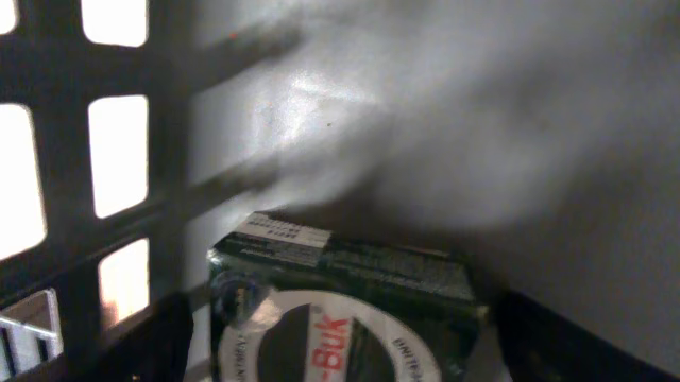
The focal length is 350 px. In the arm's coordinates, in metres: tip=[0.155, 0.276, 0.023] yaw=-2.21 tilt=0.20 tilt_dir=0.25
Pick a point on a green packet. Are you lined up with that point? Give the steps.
Green packet: at (338, 308)
Going straight down, the gripper lands at: (339, 313)
Gap right in the picture ≈ 0.002 m
Gap up in the picture ≈ 0.014 m
Picture right, in the arm's axes = (cos(yaw), sin(yaw)) = (cos(-2.21), sin(-2.21)) = (-0.597, -0.803)
Picture up, in the arm's axes = (-sin(yaw), cos(yaw)) = (0.803, -0.597)
Move = gap right * picture right + gap up * picture up = 0.002 * (-0.597, -0.803) + 0.014 * (0.803, -0.597) = (0.010, -0.010) m
Goal = tip + move = (0.155, 0.276) + (0.010, -0.010) = (0.165, 0.266) m
Distance to move = sqrt(0.010^2 + (-0.010)^2) = 0.014 m
Lined up (within 0.02 m)? 0.014 < 0.02, so yes
